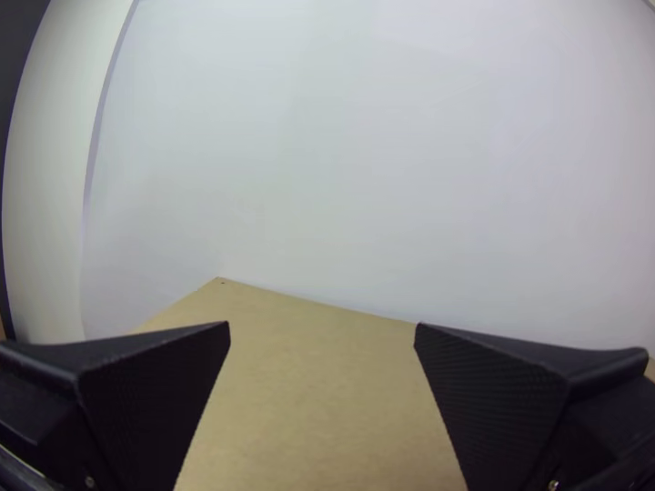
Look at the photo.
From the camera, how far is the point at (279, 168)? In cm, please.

~54.5cm

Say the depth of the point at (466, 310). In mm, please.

~566mm

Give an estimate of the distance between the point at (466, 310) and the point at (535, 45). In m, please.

~0.597m

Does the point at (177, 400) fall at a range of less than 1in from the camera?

no

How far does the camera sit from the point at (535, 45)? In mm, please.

~462mm

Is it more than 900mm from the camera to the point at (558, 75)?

no

